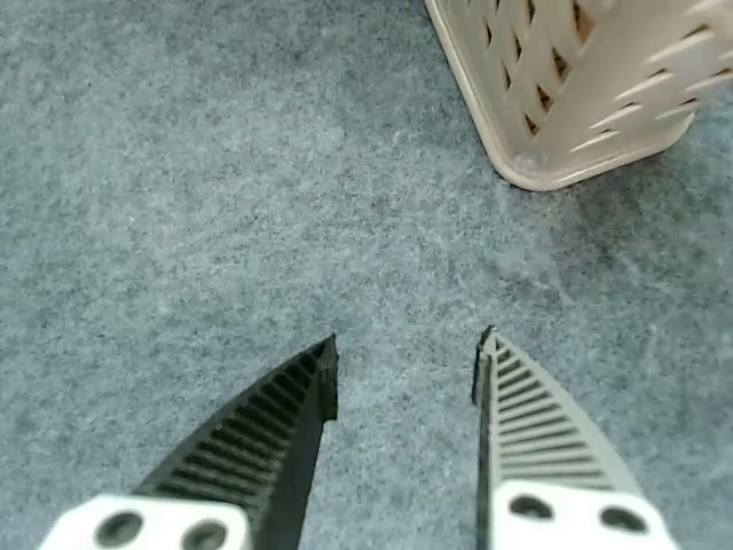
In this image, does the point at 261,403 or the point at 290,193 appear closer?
the point at 261,403

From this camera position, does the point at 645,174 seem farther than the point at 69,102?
No

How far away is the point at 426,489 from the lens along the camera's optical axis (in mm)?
163

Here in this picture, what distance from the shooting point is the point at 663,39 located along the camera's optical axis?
0.322 ft

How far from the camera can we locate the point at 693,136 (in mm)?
174

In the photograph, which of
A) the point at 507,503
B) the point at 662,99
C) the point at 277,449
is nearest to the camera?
the point at 507,503

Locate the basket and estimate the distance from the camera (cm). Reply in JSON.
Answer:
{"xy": [573, 93], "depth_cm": 12.1}

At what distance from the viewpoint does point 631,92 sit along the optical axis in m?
0.121

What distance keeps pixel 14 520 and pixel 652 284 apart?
0.735 ft

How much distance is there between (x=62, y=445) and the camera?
17.5 centimetres

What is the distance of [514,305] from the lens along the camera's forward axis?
17.0cm

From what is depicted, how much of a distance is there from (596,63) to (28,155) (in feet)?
0.640

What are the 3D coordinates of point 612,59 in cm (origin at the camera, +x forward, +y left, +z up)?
(10.4, -5.0, 4.3)

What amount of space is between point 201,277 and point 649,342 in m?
0.149

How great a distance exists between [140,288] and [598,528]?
0.528 feet

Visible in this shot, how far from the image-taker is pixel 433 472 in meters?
0.163

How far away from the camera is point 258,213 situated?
183 millimetres

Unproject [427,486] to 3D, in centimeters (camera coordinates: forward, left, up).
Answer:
(16.3, -2.0, -6.6)
